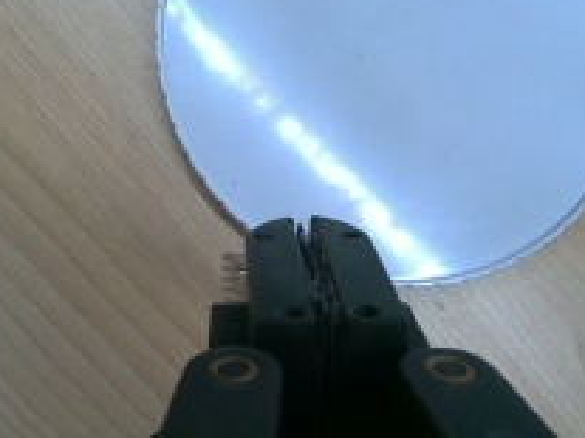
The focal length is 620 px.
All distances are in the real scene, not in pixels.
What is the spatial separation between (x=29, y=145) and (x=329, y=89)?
0.105 m

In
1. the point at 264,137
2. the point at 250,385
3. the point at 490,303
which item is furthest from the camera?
the point at 490,303

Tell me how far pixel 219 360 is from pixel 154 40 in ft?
0.546

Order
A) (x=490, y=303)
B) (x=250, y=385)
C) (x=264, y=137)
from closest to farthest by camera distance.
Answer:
1. (x=250, y=385)
2. (x=264, y=137)
3. (x=490, y=303)

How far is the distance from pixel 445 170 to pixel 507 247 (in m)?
0.034

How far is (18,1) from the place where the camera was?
0.209 metres

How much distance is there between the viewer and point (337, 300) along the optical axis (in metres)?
0.088

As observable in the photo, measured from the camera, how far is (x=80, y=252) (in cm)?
21.0

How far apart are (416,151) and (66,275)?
0.128m

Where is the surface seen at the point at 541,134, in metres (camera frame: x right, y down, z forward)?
(0.085, -0.029, 0.219)

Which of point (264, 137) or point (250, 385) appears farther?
point (264, 137)

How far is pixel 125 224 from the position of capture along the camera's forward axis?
0.696ft

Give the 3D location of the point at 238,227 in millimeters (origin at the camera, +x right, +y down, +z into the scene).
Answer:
(-19, 3, 217)

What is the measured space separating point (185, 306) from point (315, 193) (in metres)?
0.060

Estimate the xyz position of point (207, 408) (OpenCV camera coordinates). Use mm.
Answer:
(-9, 20, 64)

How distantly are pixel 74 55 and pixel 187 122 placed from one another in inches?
1.96

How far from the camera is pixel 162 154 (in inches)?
8.43

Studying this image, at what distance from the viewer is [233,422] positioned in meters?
0.062

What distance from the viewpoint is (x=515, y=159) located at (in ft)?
0.713

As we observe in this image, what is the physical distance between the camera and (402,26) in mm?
216

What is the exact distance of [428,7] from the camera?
0.713 feet

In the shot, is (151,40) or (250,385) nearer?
(250,385)
